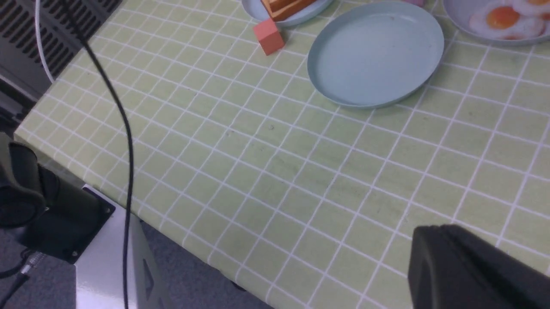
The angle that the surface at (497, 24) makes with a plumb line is 87 deg.
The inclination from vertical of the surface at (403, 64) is 89 deg.
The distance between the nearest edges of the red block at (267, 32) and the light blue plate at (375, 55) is 5.8 cm.
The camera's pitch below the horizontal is 54 deg.
